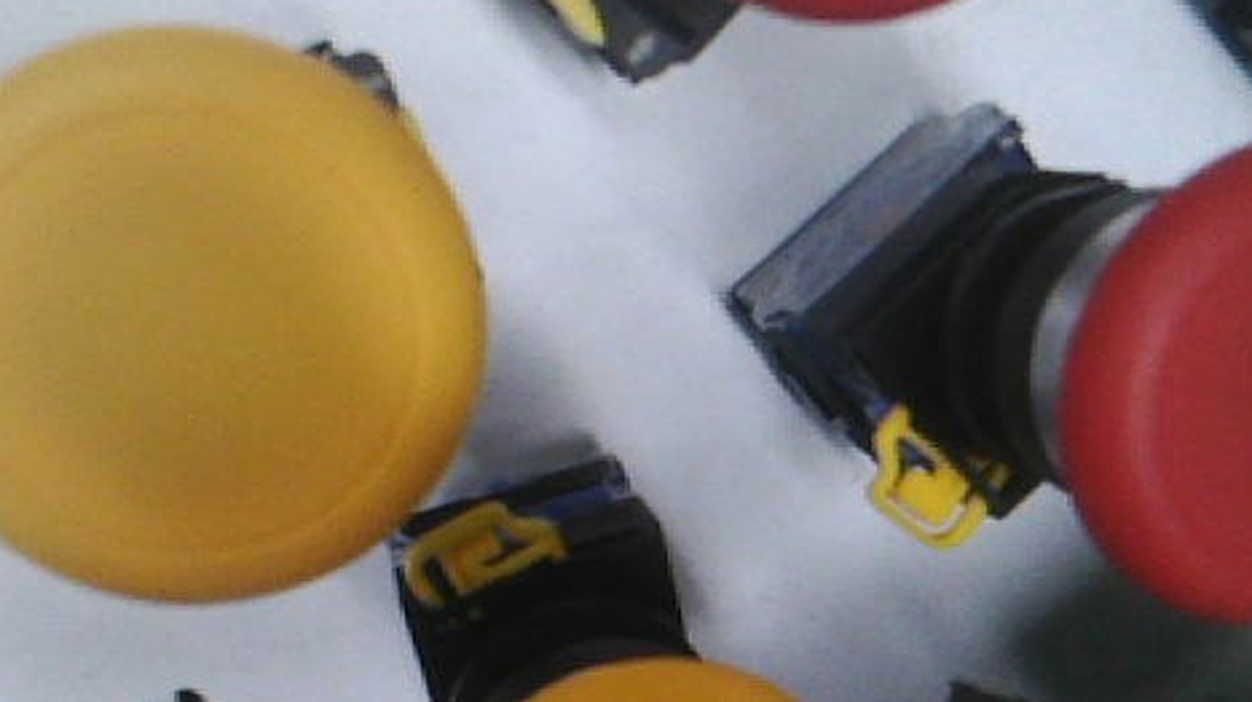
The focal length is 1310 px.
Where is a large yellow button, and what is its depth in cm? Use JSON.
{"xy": [183, 304], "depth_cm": 8.4}
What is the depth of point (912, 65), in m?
0.166
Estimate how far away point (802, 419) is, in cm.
17.6
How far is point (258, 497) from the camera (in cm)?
8.8
